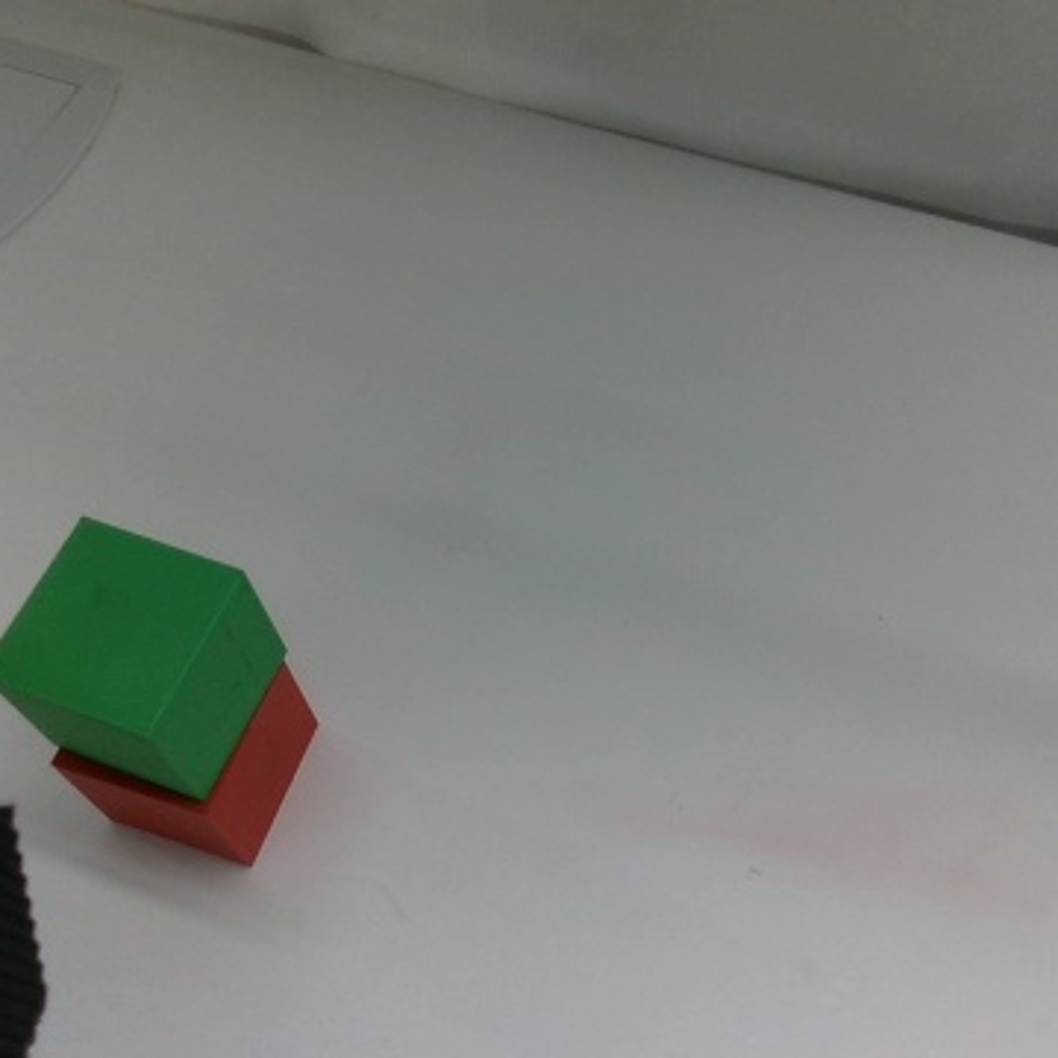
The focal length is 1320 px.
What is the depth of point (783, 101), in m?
0.53
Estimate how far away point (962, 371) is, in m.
0.49
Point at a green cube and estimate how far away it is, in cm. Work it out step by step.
Pixel: (142, 650)
Opposite edges: (34, 593), (252, 716)
Size in the image = sqrt((252 - 34)^2 + (716 - 593)^2) = 250 px
True size ≈ 6.8 cm
Distance = focal length * true size / size in the image = 1320 * 6.8 / 250 = 35.9 cm
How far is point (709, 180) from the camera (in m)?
0.55
